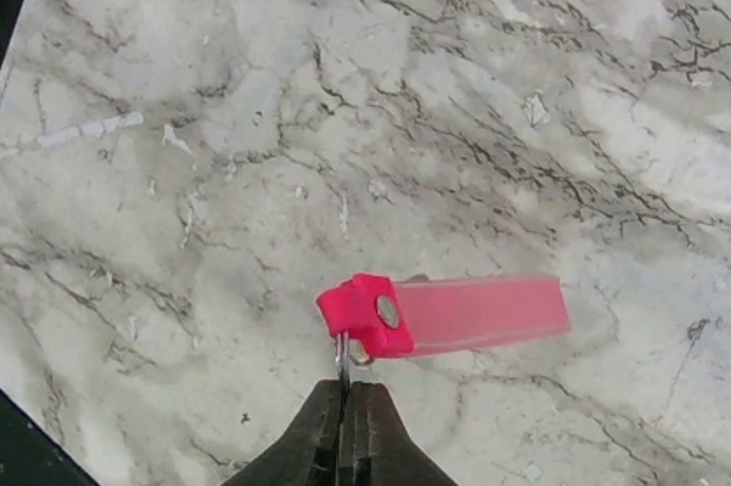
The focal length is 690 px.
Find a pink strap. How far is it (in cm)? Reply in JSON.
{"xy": [415, 317], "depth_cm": 15.1}
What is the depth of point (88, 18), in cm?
30.8
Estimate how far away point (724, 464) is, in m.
0.25
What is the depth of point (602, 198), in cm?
25.1
